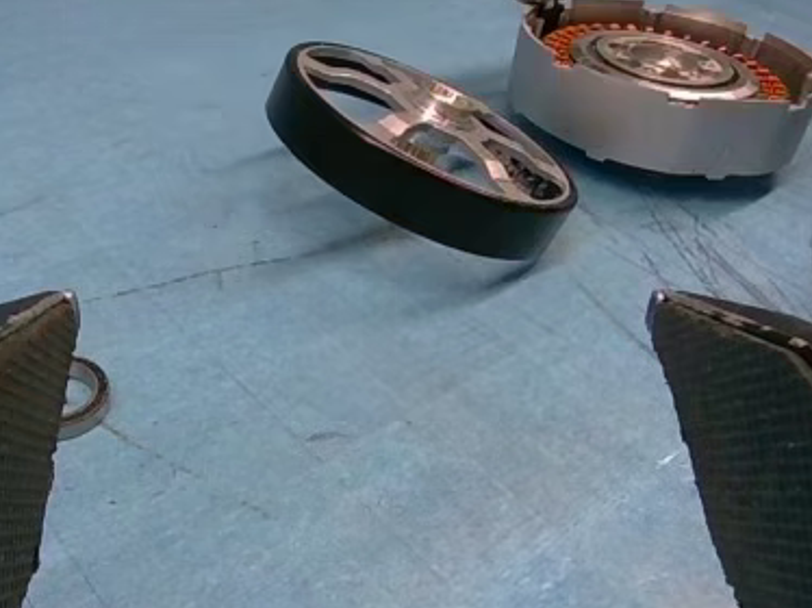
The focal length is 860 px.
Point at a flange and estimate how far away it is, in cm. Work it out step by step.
Pixel: (400, 140)
Edge pixels: (277, 81), (560, 223)
Size in the image = √((560 − 277)² + (223 − 81)²) = 317 px
Actual size ≈ 7.7 cm
Depth = focal length × actual size / size in the image = 860 × 7.7 / 317 = 20.9 cm
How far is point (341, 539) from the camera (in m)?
0.143
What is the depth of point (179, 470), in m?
0.152
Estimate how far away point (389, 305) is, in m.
0.200
